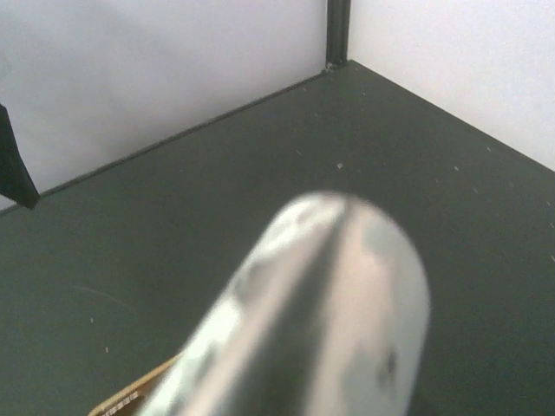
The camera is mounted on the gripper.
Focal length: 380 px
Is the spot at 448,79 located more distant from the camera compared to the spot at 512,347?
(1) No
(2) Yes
(2)
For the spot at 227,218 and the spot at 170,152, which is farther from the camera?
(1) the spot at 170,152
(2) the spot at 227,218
(1)
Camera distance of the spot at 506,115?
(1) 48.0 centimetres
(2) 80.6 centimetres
(1)
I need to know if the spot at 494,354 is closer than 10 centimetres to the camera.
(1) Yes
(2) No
(2)
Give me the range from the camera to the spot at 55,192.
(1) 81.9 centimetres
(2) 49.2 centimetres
(2)
